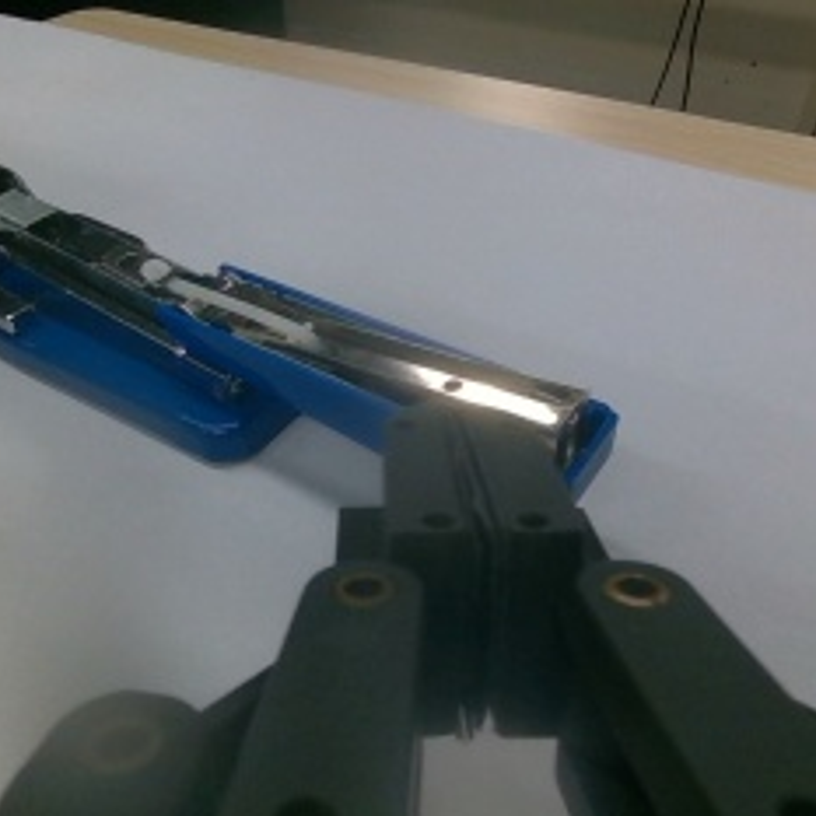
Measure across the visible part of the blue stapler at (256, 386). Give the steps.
True size ≈ 4.6 cm
Opposite edges: (228, 462), (293, 292)
Apparent size = sqrt((293 - 228)^2 + (462 - 292)^2) = 182 px
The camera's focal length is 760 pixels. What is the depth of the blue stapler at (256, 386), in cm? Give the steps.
Depth = focal length * true size / apparent size = 760 * 4.6 / 182 = 19.2 cm
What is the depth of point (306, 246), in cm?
27.1
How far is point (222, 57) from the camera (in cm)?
48.5
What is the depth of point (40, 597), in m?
0.169
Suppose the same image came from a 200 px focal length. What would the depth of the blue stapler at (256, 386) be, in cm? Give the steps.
Depth = focal length * true size / apparent size = 200 * 4.6 / 182 = 5.1 cm
